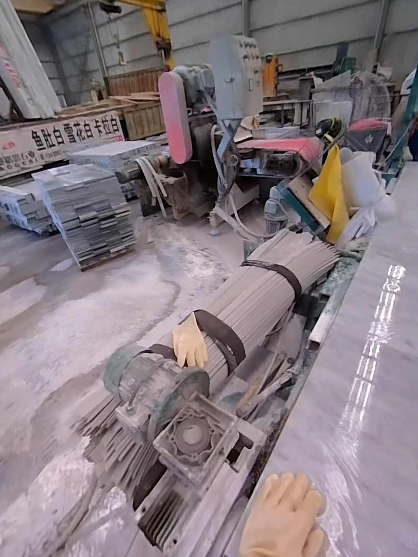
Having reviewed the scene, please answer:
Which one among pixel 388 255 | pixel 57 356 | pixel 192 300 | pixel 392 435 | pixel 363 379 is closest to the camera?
pixel 392 435

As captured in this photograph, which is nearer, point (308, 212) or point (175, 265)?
point (308, 212)

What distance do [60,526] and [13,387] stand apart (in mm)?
925

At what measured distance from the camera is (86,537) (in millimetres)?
1050

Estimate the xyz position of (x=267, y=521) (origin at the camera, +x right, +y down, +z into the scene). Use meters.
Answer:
(0.101, 0.415, 0.453)

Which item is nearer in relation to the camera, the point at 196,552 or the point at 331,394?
the point at 196,552

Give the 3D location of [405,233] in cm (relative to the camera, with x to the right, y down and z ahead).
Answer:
(95.6, -21.9, 128.7)

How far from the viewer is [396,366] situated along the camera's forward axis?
2.232 ft

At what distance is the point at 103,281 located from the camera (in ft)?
8.548

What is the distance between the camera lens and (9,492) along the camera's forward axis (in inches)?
47.50

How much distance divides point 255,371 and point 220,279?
1165 millimetres

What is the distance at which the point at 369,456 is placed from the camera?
1.756ft

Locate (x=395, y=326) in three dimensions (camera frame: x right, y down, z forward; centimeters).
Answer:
(57.3, 14.8, 81.6)

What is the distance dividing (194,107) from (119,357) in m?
2.488

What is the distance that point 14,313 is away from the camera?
2.330m

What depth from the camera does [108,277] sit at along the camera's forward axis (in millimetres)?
2644

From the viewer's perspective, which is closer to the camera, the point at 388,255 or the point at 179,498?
the point at 179,498

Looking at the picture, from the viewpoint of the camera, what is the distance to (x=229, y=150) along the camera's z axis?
265.0 cm

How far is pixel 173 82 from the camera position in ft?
6.990

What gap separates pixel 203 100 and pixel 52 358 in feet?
8.143

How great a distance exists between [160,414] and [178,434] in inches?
2.18

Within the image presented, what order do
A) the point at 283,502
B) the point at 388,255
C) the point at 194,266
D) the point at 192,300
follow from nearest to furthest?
the point at 283,502
the point at 388,255
the point at 192,300
the point at 194,266

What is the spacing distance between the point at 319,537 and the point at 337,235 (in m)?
1.293
